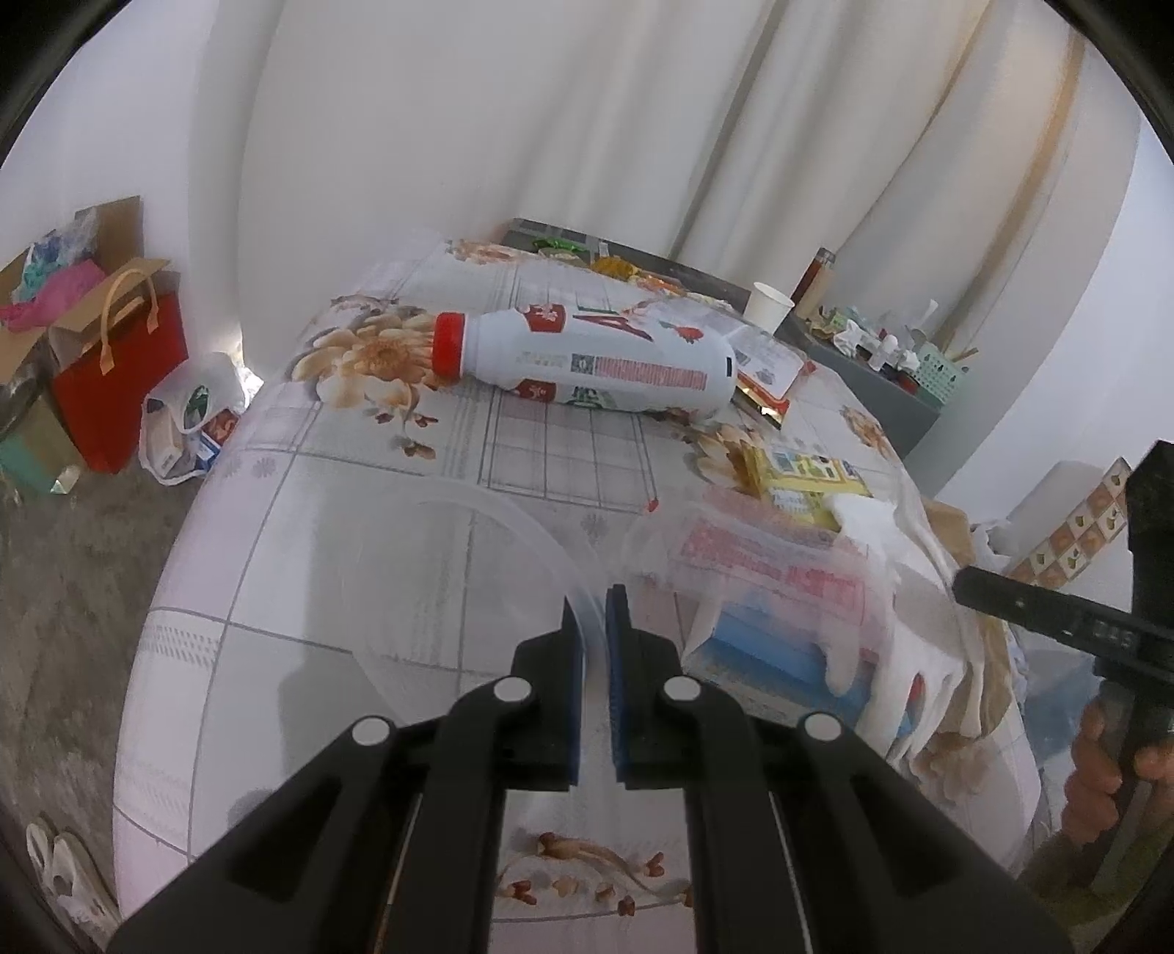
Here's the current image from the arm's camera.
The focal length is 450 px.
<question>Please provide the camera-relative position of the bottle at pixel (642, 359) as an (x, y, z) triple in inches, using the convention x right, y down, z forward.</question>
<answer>(1.3, -3.3, 10.6)</answer>
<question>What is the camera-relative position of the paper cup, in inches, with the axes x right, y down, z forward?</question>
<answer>(11.0, -11.4, 24.2)</answer>
